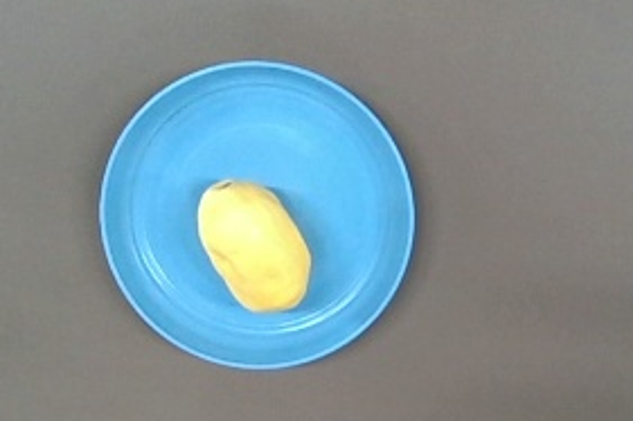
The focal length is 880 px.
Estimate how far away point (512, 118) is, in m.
0.562
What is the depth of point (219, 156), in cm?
56.1
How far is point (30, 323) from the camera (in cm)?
59.0
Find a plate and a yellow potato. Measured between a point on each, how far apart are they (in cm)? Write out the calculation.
Plate: at (257, 120), depth ~ 55.5 cm
Yellow potato: at (253, 242), depth ~ 52.3 cm
Offset across the image ~ 7.8 cm
Depth offset = 55.5 - 52.3 = 3.2 cm
Straight-line distance = sqrt(offset across the image**2 + depth offset**2) = sqrt(7.8**2 + 3.2**2) = 8.4 cm
